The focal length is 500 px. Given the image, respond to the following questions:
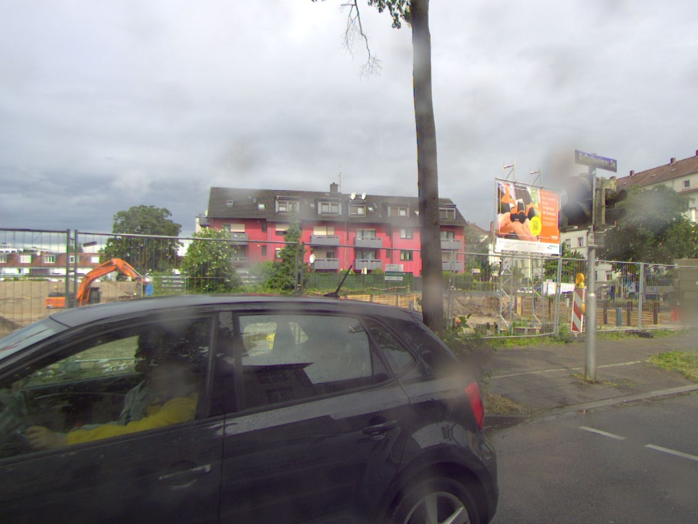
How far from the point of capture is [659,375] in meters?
7.98

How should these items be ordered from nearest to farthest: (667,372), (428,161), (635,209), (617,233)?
(428,161)
(667,372)
(635,209)
(617,233)

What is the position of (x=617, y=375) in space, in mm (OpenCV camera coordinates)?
(4297, 1738, 7832)

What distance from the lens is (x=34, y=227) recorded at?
693 cm

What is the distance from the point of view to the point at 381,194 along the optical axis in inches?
2811

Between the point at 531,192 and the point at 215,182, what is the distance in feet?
185

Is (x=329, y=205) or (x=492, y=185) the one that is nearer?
(x=492, y=185)

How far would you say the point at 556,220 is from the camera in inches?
326

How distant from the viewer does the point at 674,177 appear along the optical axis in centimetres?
6887

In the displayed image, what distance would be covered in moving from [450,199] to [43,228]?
69410mm

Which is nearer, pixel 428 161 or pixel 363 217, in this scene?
pixel 428 161

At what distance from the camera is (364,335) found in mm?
3817

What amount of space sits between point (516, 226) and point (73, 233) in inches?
472

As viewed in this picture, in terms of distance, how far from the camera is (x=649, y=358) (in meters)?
9.07

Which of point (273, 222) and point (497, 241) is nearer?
point (497, 241)

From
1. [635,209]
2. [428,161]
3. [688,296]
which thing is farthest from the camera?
[635,209]

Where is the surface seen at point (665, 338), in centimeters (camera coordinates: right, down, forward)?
(770, 178, 1189)

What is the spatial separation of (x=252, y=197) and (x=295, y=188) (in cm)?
662

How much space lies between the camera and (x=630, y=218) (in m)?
43.9

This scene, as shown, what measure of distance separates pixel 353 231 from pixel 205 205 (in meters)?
19.1

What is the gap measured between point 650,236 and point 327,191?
131 feet

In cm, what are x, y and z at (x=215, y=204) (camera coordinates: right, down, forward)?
(-1636, -677, 6179)

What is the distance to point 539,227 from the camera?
51.2 feet
